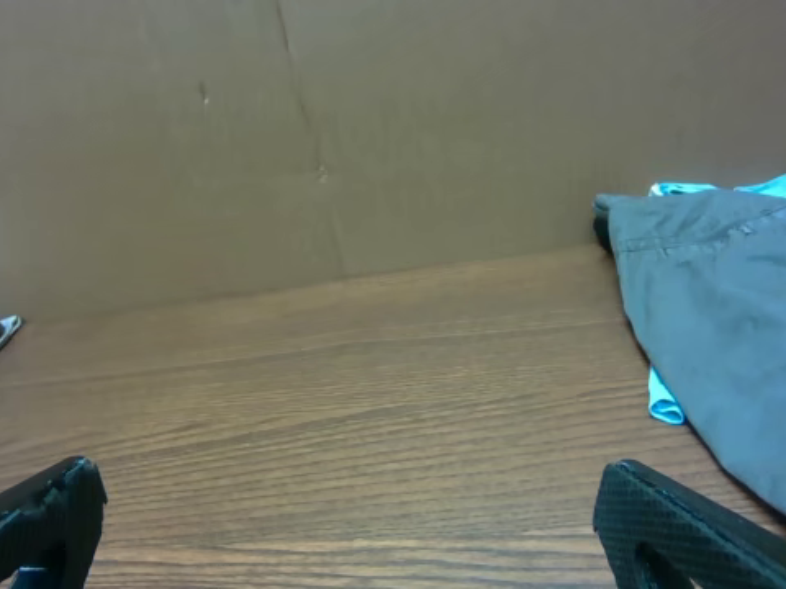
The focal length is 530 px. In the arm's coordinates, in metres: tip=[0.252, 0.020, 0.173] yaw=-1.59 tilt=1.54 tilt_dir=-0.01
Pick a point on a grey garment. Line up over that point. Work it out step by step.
Grey garment: pixel (749, 267)
Where the gripper would land: below the picture
Error right in the picture ≈ 0.278 m
Error up in the picture ≈ 0.297 m
Picture right, in the arm's axes = (cos(yaw), sin(yaw)) = (cos(-1.59), sin(-1.59)) = (-0.019, -1.000)
Picture up, in the arm's axes = (-sin(yaw), cos(yaw)) = (1.000, -0.019)
Move = error right × picture right + error up × picture up = 0.278 × (-0.019, -1.000) + 0.297 × (1.000, -0.019) = (0.292, -0.284) m
New position = tip + move = (0.252, 0.020) + (0.292, -0.284) = (0.544, -0.264) m
Length of the move = √(0.292² + (-0.284)²) = 0.407 m
Lined up before the move (within 0.02 m)? 0.407 ≥ 0.02, so no
